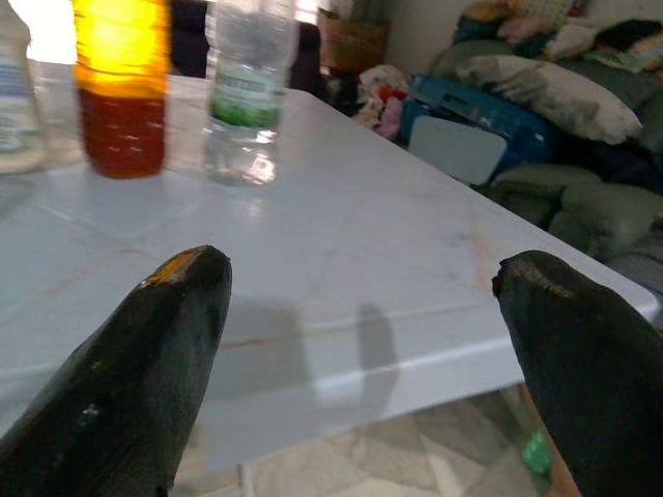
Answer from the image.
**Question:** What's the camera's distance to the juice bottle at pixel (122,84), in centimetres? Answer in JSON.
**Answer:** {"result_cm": 28.6}

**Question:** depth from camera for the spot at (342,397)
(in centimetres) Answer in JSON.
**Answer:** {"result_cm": 18.2}

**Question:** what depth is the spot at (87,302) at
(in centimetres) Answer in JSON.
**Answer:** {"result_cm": 19.2}

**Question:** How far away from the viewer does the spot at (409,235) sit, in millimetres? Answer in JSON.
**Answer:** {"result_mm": 313}

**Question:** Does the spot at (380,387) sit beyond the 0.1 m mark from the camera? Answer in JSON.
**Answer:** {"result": true}

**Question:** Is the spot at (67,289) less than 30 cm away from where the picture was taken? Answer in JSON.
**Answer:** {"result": true}

